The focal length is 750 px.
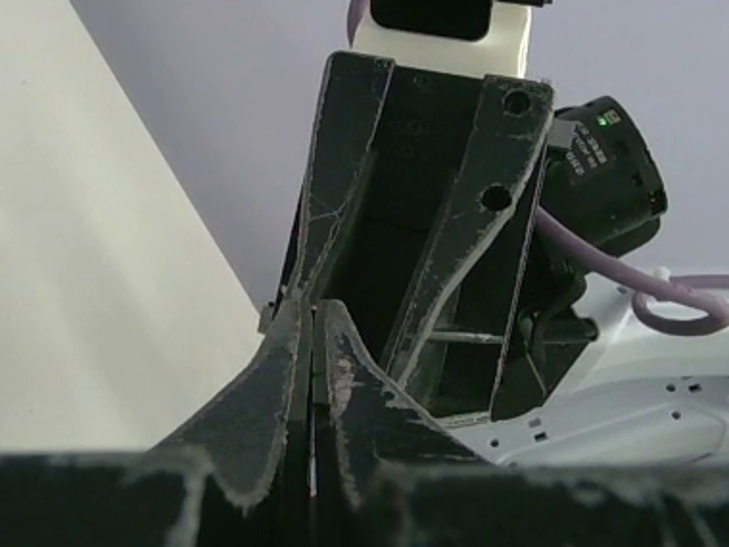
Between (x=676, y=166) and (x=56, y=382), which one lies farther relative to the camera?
(x=676, y=166)

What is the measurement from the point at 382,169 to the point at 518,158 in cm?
4.0

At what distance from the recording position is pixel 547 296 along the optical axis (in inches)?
13.42

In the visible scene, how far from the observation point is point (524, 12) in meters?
0.24

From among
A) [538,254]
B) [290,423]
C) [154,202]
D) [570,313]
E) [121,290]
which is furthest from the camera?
[154,202]

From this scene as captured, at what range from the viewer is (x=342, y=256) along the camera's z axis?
7.90 inches

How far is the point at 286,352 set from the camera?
11.4cm

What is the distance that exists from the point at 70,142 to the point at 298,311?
49.9 cm

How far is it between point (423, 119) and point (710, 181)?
60.8 cm

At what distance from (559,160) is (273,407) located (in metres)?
0.23

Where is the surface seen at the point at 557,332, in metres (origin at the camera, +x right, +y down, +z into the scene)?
(0.090, 0.027, 0.358)

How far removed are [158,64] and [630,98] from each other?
478 millimetres

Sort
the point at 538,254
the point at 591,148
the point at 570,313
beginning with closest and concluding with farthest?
the point at 591,148 → the point at 538,254 → the point at 570,313

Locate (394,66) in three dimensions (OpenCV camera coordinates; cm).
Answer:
(0.9, -6.4, 22.7)

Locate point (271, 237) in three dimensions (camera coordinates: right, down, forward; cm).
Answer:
(-10.1, -4.0, 80.3)

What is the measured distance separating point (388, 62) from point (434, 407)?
10.4 cm

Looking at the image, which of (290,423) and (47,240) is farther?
(47,240)

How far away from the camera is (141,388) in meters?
0.51

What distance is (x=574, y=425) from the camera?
49.2cm

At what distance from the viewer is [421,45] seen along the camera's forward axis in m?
0.25

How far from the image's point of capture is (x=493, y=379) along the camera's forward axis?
0.23 m

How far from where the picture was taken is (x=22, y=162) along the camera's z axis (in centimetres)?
50.3

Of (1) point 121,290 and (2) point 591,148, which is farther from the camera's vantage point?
(1) point 121,290
